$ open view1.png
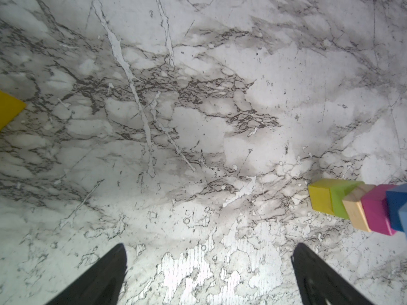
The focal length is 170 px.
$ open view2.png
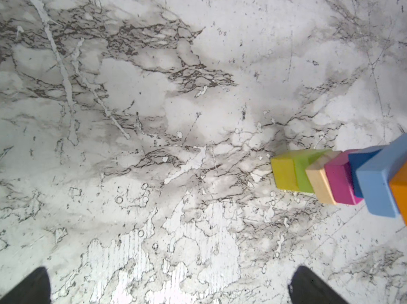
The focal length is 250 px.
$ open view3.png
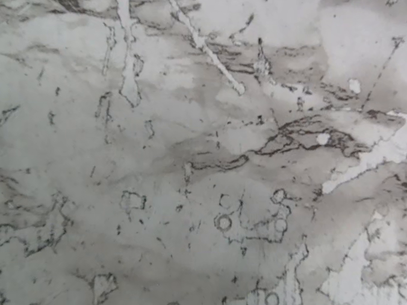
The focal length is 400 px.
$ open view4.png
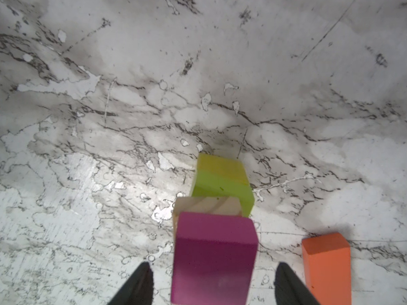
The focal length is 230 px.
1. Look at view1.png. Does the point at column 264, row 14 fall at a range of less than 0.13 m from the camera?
No.
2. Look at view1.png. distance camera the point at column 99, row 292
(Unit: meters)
It's 0.071 m away.
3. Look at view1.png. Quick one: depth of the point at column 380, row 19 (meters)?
Looks like 0.266 m.
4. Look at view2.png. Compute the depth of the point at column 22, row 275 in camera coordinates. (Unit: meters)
The point at column 22, row 275 sits about 0.152 m away.
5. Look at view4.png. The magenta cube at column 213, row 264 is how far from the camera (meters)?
Close to 0.081 m.
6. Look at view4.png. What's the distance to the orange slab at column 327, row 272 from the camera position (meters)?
I'd estimate 0.159 m.
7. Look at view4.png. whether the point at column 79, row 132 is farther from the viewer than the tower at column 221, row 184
Yes.
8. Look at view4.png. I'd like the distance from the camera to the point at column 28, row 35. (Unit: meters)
Roughly 0.128 m from the viewpoint.
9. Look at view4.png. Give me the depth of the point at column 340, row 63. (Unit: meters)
It's about 0.129 m away.
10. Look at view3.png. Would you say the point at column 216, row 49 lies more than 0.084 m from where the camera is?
Yes.
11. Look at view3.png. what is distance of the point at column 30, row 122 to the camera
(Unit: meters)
About 0.144 m from the camera.
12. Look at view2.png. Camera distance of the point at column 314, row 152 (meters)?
It's about 0.228 m away.
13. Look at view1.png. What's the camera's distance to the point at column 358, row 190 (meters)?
Close to 0.159 m.
